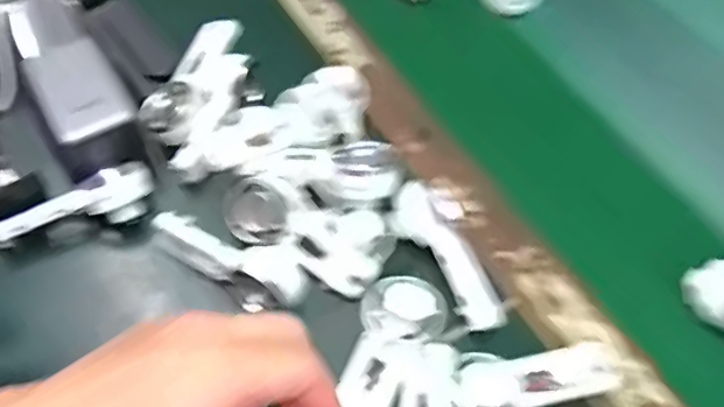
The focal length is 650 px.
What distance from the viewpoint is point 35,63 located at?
0.38 meters

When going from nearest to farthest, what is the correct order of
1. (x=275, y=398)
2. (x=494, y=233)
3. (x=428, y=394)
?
(x=275, y=398) < (x=428, y=394) < (x=494, y=233)

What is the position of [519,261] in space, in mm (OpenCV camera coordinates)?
(92, 35, 416)

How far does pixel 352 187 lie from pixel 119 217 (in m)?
0.14

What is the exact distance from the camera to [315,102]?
0.40 meters

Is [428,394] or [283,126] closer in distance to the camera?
[428,394]

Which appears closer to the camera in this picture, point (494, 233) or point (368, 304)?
point (368, 304)

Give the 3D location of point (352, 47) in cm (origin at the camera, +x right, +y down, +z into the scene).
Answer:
(-0.9, -11.8, 49.5)

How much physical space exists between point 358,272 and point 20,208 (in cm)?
20.6

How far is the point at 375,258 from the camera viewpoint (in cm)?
38.8

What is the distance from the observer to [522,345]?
391 mm

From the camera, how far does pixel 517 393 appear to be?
1.190 ft

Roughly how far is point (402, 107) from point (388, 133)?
0.03m

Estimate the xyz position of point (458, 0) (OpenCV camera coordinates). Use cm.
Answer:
(7.3, -16.1, 53.5)

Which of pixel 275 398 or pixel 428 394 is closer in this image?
pixel 275 398

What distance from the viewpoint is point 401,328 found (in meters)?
0.37

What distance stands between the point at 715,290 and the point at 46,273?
1.271ft

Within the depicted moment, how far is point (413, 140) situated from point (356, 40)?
0.323ft

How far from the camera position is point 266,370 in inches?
10.15

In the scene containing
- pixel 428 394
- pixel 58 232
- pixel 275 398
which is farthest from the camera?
pixel 58 232

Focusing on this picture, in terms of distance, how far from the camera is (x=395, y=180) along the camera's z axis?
0.38 meters

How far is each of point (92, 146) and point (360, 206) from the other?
163mm

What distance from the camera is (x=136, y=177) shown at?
0.37 m
